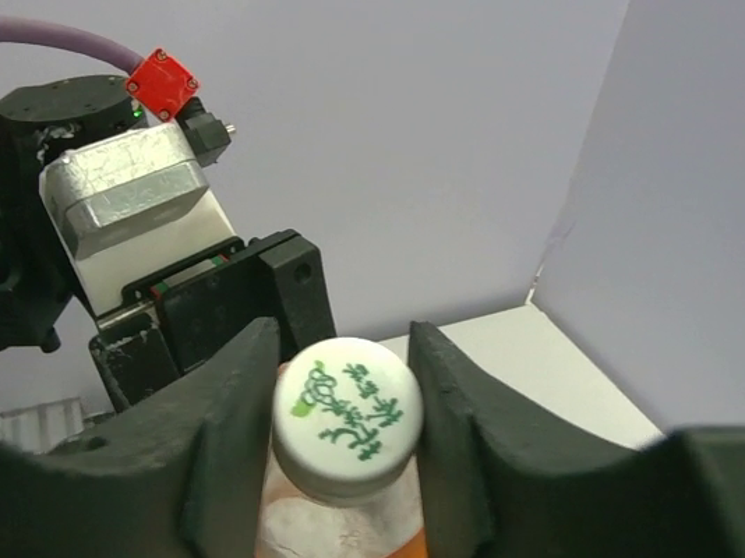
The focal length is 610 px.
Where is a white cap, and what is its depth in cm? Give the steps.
Pixel: (346, 417)
Edge pixels: (347, 338), (347, 502)
Span in the image = 502 - 338 = 164 px
Physical span ≈ 3.1 cm
Distance = focal length × physical span / span in the image = 610 × 3.1 / 164 = 11.5 cm
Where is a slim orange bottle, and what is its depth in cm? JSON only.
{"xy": [318, 490], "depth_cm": 11.0}
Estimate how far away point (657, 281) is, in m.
0.825
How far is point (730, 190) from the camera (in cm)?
71.2
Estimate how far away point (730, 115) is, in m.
0.694
